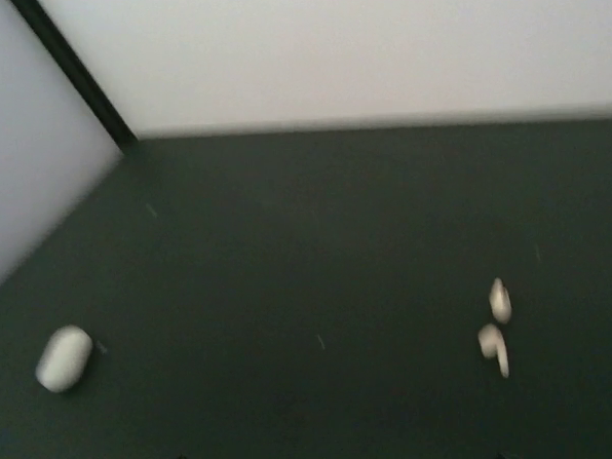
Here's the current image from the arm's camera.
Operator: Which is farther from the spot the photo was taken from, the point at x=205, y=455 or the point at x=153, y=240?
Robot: the point at x=153, y=240
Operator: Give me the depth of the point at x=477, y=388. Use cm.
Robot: 33.7 cm
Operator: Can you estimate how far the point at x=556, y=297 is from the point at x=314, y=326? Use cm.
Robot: 21.7 cm
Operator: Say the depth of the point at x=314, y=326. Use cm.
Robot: 42.9 cm
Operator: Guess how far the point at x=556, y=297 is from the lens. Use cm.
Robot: 36.8 cm
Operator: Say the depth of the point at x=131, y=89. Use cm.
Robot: 80.2 cm
